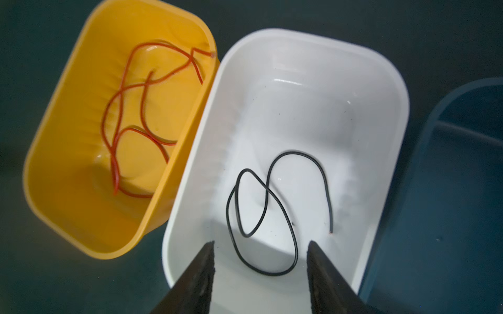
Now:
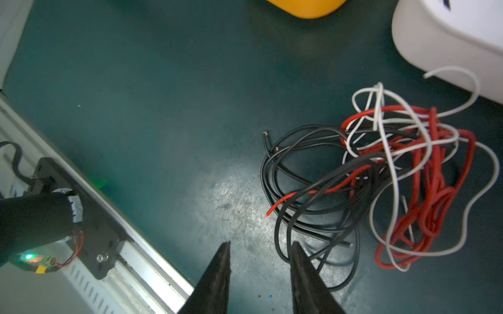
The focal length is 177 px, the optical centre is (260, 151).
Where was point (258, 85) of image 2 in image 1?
[126, 278]
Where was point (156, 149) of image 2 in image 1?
out of view
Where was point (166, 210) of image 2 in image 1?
out of view
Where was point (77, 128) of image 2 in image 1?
out of view
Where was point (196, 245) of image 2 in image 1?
out of view
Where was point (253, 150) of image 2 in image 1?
out of view
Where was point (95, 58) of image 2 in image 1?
out of view
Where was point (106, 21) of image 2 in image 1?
out of view
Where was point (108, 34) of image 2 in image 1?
out of view
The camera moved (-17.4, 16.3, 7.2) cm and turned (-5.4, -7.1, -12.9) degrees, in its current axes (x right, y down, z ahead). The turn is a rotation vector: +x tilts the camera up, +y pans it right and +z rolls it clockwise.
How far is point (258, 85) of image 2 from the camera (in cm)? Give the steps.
Same point in image 1: (126, 278)
Lens distortion: small, but non-square pixels can throw off triangulation
Depth by eye ≈ 19.6 cm
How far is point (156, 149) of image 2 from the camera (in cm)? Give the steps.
Same point in image 1: out of view, so can't triangulate
Depth by eye ≈ 23.0 cm
